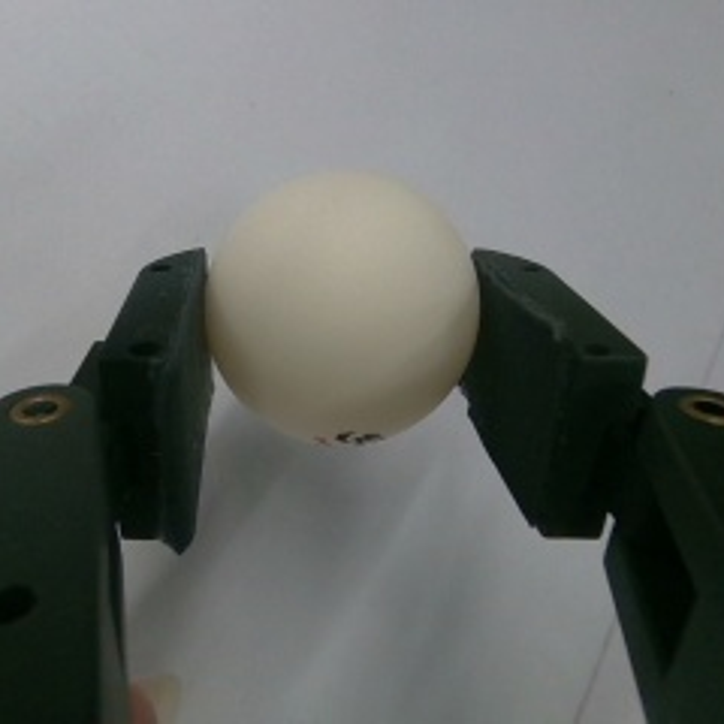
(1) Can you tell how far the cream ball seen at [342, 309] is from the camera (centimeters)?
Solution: 7.8
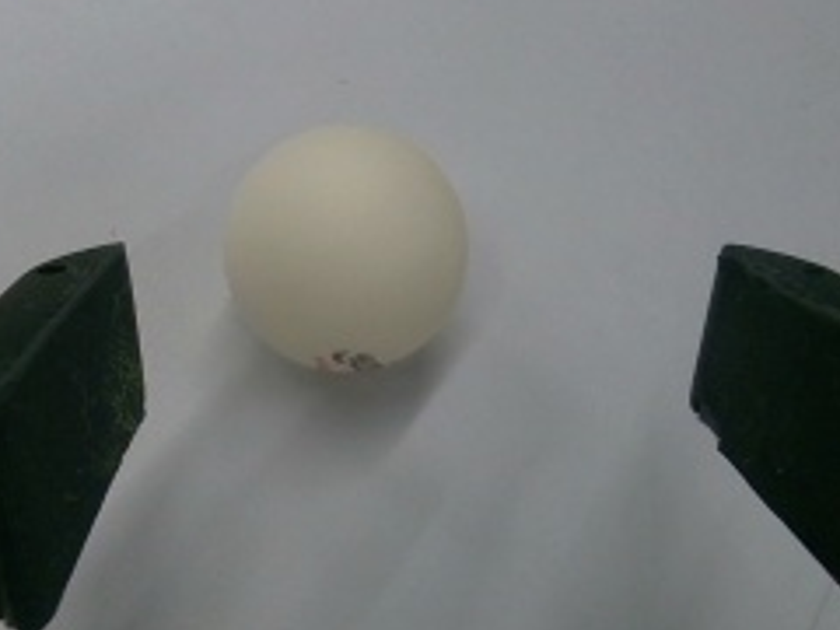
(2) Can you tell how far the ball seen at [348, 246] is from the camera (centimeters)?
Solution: 10.7
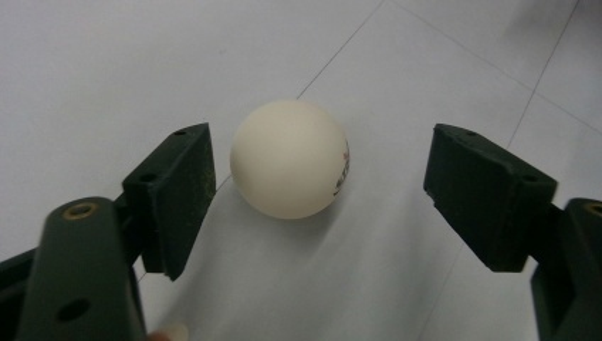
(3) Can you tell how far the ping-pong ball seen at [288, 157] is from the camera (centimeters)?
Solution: 8.7
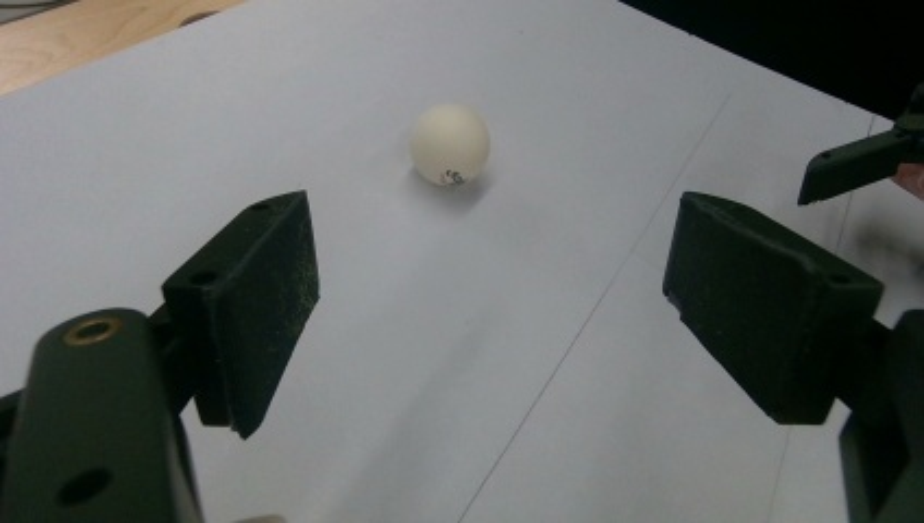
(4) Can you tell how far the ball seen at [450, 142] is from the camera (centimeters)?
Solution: 21.7
